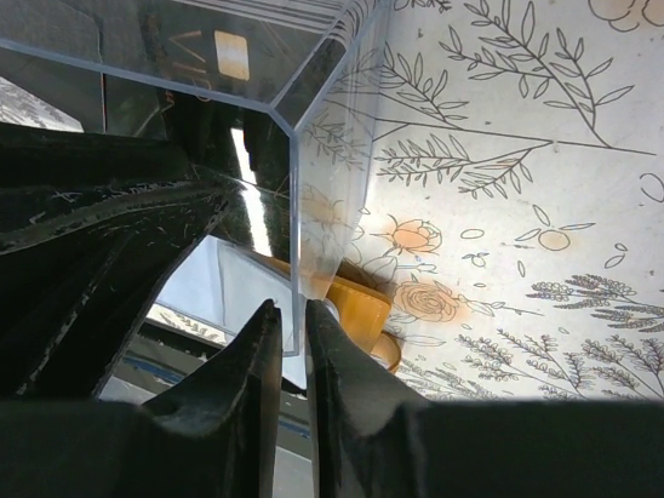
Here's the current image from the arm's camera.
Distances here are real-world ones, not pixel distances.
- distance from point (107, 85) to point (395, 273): 5.2in.
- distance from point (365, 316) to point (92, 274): 5.3in.
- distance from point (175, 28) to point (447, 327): 6.5in.
